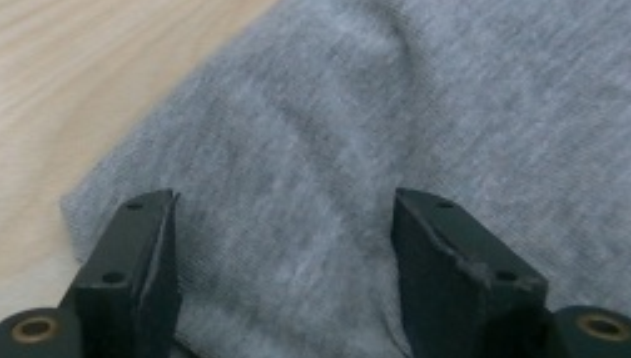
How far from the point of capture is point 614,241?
4.18 inches

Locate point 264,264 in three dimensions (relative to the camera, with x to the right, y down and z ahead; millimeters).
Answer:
(-9, 15, 95)

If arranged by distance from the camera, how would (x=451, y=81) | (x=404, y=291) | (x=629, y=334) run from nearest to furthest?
(x=629, y=334) < (x=404, y=291) < (x=451, y=81)

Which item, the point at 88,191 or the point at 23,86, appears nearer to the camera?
the point at 88,191

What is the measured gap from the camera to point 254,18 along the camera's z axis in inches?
5.77

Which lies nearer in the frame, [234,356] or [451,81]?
[234,356]

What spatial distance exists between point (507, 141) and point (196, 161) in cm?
6.4

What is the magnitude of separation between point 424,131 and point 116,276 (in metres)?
0.073

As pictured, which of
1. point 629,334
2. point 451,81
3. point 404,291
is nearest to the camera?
point 629,334

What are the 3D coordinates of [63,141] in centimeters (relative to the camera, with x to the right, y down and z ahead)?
(-6.0, -0.9, 12.4)

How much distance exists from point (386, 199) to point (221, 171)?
0.032 meters

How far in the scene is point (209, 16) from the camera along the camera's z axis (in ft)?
0.492

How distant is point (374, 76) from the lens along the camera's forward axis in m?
0.125

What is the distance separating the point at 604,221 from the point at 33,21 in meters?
0.143

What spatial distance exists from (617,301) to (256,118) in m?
0.073

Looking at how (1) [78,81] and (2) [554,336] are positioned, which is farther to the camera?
(1) [78,81]

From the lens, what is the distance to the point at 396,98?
0.408 ft

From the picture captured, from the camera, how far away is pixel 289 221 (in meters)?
0.099

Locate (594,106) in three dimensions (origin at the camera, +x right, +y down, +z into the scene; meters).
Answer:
(0.058, -0.015, 0.125)

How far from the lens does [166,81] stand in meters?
0.137

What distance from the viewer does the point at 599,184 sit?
11.2 cm

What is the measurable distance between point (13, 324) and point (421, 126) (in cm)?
8.7

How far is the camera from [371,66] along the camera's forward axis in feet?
0.415
